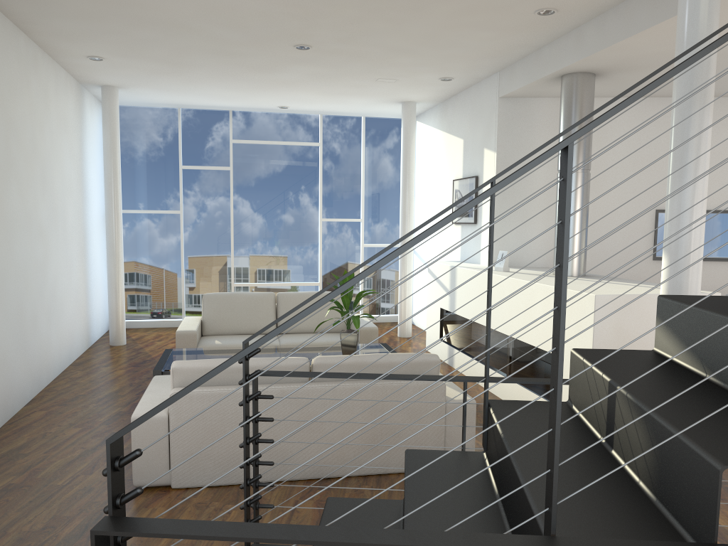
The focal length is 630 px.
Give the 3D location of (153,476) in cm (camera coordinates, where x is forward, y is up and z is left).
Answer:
(281, -83, 94)

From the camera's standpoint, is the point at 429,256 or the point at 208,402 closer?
the point at 208,402

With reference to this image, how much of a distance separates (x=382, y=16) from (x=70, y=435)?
2993 mm

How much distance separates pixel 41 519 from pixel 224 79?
400 centimetres

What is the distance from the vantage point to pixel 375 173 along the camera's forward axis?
741cm

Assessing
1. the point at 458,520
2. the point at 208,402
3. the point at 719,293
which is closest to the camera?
the point at 458,520

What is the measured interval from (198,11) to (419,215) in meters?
3.93

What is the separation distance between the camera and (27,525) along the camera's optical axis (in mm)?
2481

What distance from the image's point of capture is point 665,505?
1185mm

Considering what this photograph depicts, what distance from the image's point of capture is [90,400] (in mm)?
4181

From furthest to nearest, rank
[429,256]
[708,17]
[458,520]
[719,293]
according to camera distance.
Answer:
[429,256] → [719,293] → [708,17] → [458,520]

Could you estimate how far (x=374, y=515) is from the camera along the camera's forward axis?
6.15 ft

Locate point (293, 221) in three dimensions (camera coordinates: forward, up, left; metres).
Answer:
(7.27, 0.78, 0.81)

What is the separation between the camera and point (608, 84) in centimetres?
454

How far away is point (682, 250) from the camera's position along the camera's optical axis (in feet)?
8.18

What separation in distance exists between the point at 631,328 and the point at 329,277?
454cm

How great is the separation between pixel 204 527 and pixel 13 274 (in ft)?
11.4

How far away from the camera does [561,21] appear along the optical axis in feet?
12.4

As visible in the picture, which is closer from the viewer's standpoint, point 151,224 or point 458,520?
point 458,520

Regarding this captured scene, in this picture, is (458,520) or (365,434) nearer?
(458,520)

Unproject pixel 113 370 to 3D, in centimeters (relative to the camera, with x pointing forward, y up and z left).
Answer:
(503, -64, 200)

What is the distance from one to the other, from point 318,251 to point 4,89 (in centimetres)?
402

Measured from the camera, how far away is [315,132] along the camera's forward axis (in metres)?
7.21
